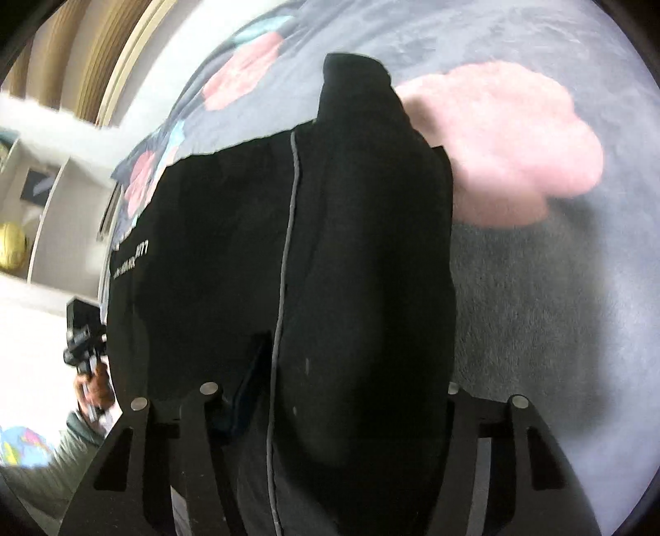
(1) distance from the point at (453, 124) to the point at (390, 407), in m?
Solution: Approximately 0.182 m.
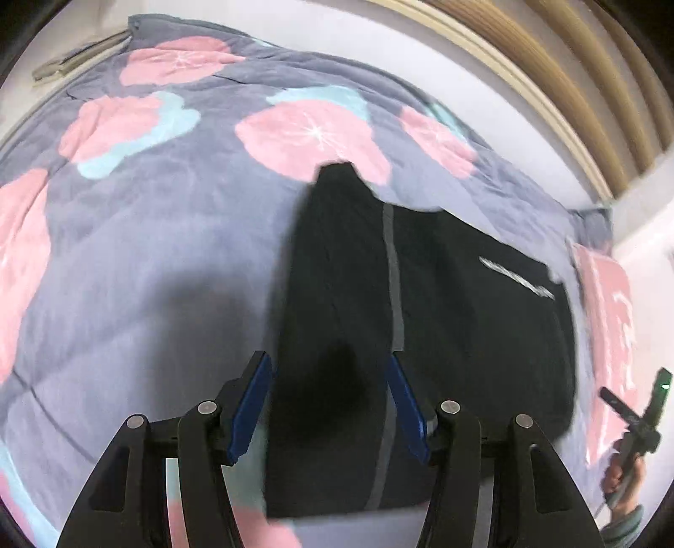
(2) distance from the point at (440, 447) to the point at (149, 289), in m?
Solution: Approximately 0.238 m.
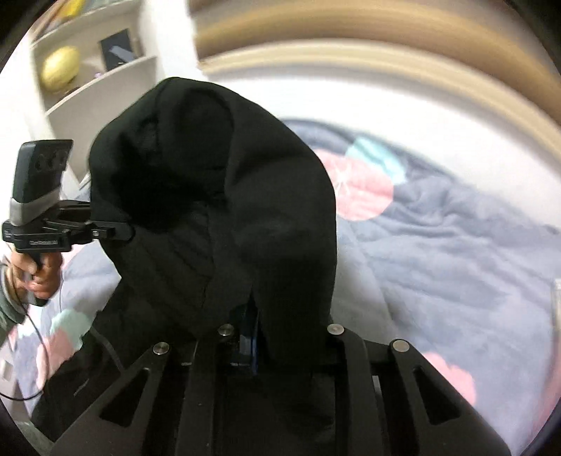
(3) distance from the point at (399, 96) to the point at (240, 51), in m?
Solution: Approximately 0.436 m.
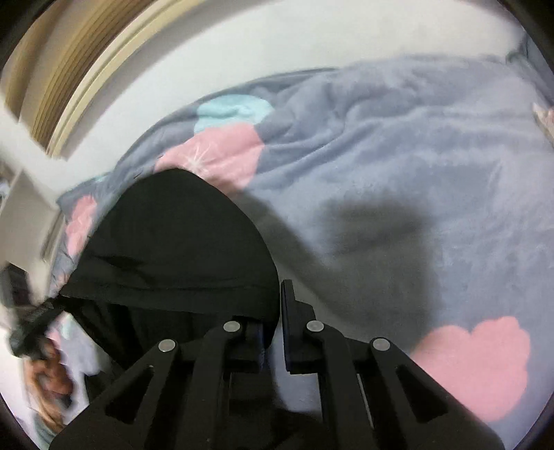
(4) distance from the point at (301, 388) to the point at (261, 66), in m?
Solution: Approximately 0.455 m.
